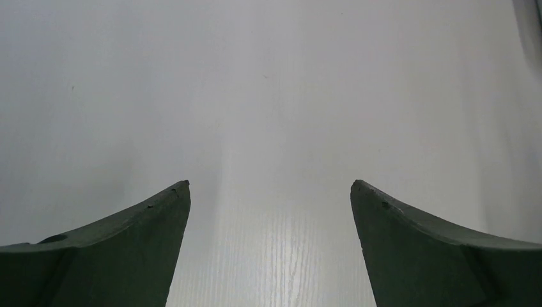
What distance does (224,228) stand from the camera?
0.794ft

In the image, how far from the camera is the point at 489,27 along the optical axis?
1.517ft

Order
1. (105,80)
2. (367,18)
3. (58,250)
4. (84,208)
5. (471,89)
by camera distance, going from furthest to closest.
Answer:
(471,89)
(367,18)
(105,80)
(84,208)
(58,250)

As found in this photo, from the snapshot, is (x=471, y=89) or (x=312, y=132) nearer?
(x=312, y=132)

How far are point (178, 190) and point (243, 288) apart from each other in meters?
0.146

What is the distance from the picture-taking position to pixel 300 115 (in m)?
0.295

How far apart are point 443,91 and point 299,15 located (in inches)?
9.00

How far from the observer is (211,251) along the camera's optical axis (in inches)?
9.21

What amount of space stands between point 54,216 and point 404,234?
0.237m

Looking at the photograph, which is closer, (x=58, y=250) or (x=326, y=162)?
(x=58, y=250)

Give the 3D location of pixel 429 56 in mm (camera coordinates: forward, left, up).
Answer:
(390, -223, 139)

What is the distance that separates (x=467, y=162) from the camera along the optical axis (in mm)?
363

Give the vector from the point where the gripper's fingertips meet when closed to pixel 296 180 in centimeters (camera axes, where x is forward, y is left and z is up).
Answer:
(12.6, -2.5, -0.8)

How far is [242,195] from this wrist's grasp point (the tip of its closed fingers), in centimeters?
11.0

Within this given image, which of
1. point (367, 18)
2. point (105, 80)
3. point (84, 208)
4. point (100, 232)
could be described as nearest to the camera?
point (100, 232)

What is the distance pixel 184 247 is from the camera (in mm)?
228

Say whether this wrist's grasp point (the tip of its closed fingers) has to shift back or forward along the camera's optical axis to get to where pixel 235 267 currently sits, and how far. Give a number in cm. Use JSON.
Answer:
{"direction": "forward", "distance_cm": 8.8}

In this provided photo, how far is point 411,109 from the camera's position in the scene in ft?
1.156

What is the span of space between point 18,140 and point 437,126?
1.440 ft

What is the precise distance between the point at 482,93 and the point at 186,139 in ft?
1.427

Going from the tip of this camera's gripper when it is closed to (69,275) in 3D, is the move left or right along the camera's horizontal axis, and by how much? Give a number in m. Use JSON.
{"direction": "left", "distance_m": 0.044}

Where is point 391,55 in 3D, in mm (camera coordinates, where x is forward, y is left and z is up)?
(364, -158, 131)

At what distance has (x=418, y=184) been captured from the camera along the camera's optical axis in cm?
32.6

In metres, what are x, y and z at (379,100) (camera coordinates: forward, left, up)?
(0.337, -0.131, 0.065)

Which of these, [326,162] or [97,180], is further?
[326,162]

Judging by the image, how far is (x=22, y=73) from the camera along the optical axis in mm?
219

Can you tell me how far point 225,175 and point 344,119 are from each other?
0.492 ft
